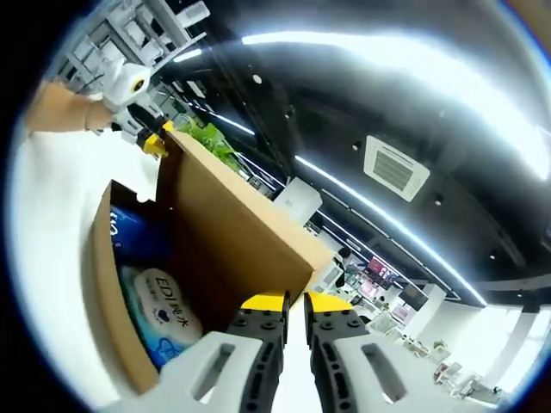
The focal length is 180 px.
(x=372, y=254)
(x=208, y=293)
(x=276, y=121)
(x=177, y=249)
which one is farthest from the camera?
(x=372, y=254)

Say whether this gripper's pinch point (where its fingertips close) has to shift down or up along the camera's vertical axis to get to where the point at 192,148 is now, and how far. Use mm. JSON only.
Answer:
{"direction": "up", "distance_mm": 131}

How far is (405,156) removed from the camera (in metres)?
1.795

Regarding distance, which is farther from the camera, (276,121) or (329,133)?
(276,121)

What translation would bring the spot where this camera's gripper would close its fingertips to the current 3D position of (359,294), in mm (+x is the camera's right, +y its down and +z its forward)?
(1224, 1482, 2723)

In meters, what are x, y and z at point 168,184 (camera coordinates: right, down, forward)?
(-0.222, -0.046, 0.270)

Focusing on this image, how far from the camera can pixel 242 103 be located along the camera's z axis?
3.734m

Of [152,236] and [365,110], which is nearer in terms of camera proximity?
[152,236]

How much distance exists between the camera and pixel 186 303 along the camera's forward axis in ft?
0.591

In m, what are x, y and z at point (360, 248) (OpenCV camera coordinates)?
(2.064, 1.149, 5.044)

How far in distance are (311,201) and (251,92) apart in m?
3.485

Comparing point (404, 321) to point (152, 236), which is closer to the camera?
point (152, 236)

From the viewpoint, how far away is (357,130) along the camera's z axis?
2.323 metres

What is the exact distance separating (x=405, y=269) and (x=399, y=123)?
471.0 cm

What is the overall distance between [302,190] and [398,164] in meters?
3.540

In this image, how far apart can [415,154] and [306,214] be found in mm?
3803

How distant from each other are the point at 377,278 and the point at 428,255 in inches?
68.55

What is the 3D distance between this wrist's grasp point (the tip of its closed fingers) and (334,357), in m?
0.080

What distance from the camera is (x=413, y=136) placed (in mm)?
1661

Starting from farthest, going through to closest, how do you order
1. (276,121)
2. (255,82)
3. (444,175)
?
1. (276,121)
2. (255,82)
3. (444,175)

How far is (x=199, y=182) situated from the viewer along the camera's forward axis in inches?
9.04

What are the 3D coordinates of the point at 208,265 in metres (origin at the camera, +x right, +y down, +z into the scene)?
(-0.121, 0.082, 0.237)

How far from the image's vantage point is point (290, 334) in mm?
410

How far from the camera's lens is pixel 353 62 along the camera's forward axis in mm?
1400

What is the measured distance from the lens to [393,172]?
2.220 metres

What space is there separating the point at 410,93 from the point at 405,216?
7.874 ft

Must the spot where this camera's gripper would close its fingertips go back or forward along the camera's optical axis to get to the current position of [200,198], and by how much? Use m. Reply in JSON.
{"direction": "forward", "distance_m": 0.103}
